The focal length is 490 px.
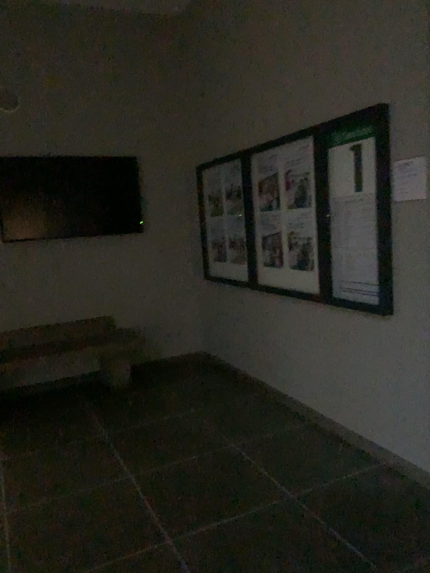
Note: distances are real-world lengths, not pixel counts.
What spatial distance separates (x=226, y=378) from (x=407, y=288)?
2355mm

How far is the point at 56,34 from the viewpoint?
4303 millimetres

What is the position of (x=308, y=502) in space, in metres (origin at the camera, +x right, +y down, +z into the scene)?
(0.48, 1.10, 2.51)

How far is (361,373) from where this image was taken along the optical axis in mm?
2977

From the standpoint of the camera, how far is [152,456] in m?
3.10

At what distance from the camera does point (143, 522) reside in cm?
243

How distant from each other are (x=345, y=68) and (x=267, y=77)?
33.9 inches

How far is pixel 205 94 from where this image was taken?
4.52 metres

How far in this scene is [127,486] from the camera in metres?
2.77

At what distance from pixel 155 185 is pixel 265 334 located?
6.32 feet

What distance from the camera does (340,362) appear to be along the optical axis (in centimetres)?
316

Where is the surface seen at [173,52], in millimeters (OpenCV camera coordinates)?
(-413, -2313, 4780)

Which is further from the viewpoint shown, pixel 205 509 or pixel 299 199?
pixel 299 199

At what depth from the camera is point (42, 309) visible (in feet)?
14.9

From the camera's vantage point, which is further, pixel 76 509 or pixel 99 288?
pixel 99 288

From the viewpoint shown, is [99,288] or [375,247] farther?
[99,288]

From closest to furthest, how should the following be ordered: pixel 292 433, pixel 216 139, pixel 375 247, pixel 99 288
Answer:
pixel 375 247
pixel 292 433
pixel 216 139
pixel 99 288

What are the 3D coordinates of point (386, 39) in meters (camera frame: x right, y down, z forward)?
(0.88, -1.27, 2.48)

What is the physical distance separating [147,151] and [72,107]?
2.61ft

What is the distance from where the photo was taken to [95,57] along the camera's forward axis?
4.48 metres

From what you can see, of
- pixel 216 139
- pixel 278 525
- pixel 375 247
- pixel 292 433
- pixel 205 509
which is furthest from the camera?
pixel 216 139

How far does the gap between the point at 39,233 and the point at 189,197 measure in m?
1.49

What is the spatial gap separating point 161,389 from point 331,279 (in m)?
1.96
